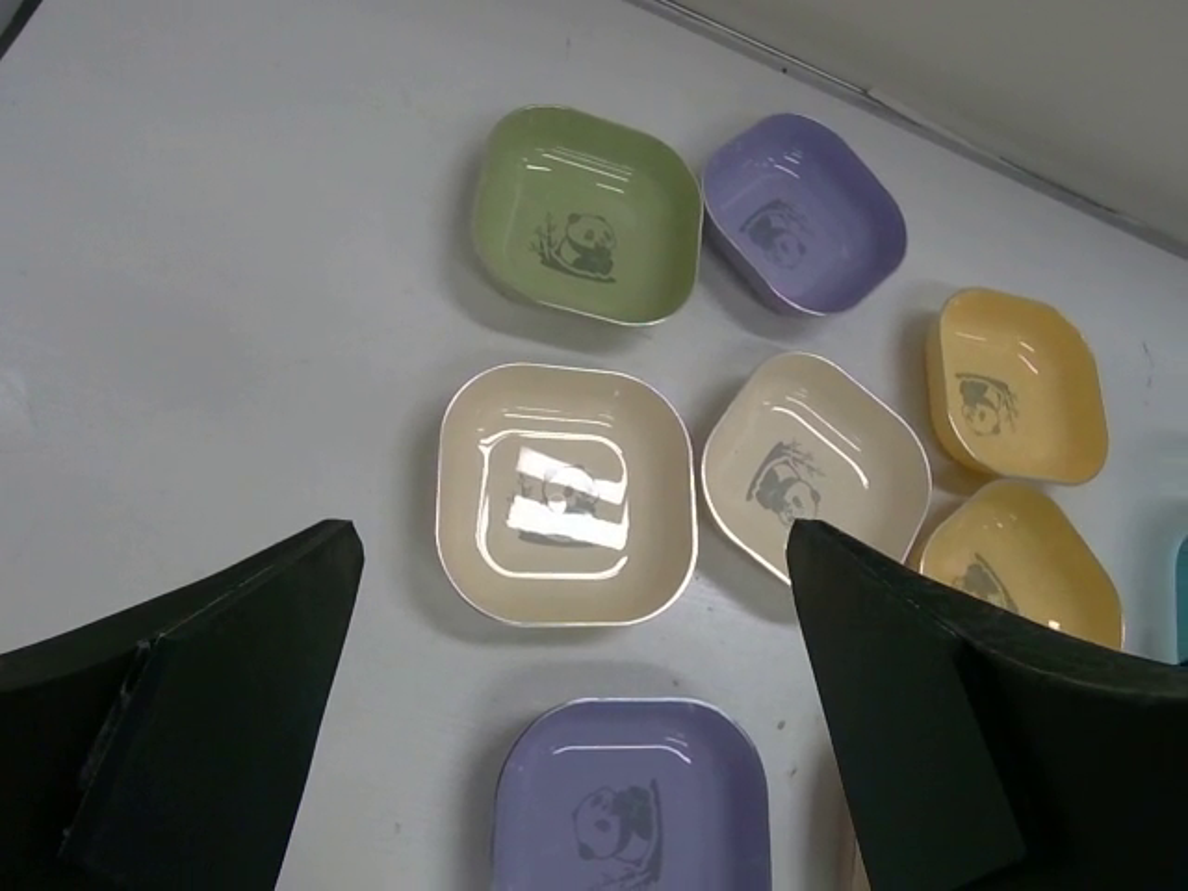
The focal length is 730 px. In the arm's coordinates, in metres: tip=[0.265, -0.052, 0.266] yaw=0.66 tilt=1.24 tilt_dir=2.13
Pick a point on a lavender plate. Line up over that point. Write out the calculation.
Lavender plate: pixel (624, 793)
Going straight down, the gripper lands at: (448, 640)
Gap right in the picture ≈ 0.097 m
Gap up in the picture ≈ -0.078 m
Picture right, in the arm's axes = (cos(yaw), sin(yaw)) = (cos(0.66), sin(0.66)) = (0.790, 0.613)
Picture up, in the arm's axes = (-sin(yaw), cos(yaw)) = (-0.613, 0.790)
Move = gap right × picture right + gap up × picture up = 0.097 × (0.790, 0.613) + (-0.078) × (-0.613, 0.790) = (0.124, -0.002) m
Target = tip + move = (0.265, -0.052) + (0.124, -0.002) = (0.389, -0.054) m
Length of the move = √(0.124² + (-0.002)²) = 0.124 m
Already lined up (within 0.02 m)? 0.124 ≥ 0.02, so no
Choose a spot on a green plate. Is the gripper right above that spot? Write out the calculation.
Green plate: pixel (587, 208)
Going straight down, the gripper lands at: (448, 640)
Gap right in the picture ≈ 0.072 m
Gap up in the picture ≈ 0.279 m
Picture right, in the arm's axes = (cos(yaw), sin(yaw)) = (cos(0.66), sin(0.66)) = (0.790, 0.613)
Picture up, in the arm's axes = (-sin(yaw), cos(yaw)) = (-0.613, 0.790)
Move = gap right × picture right + gap up × picture up = 0.072 × (0.790, 0.613) + 0.279 × (-0.613, 0.790) = (-0.114, 0.265) m
Target = tip + move = (0.265, -0.052) + (-0.114, 0.265) = (0.151, 0.213) m
Length of the move = √((-0.114)² + 0.265²) = 0.288 m
Lined up (within 0.02 m)? 0.288 ≥ 0.02, so no
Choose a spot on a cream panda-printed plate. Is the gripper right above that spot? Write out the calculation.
Cream panda-printed plate: pixel (806, 446)
Going straight down, the gripper lands at: (448, 640)
Gap right in the picture ≈ 0.225 m
Gap up in the picture ≈ 0.129 m
Picture right, in the arm's axes = (cos(yaw), sin(yaw)) = (cos(0.66), sin(0.66)) = (0.790, 0.613)
Picture up, in the arm's axes = (-sin(yaw), cos(yaw)) = (-0.613, 0.790)
Move = gap right × picture right + gap up × picture up = 0.225 × (0.790, 0.613) + 0.129 × (-0.613, 0.790) = (0.099, 0.240) m
Target = tip + move = (0.265, -0.052) + (0.099, 0.240) = (0.364, 0.188) m
Length of the move = √(0.099² + 0.240²) = 0.260 m
Lined up (within 0.02 m)? 0.260 ≥ 0.02, so no
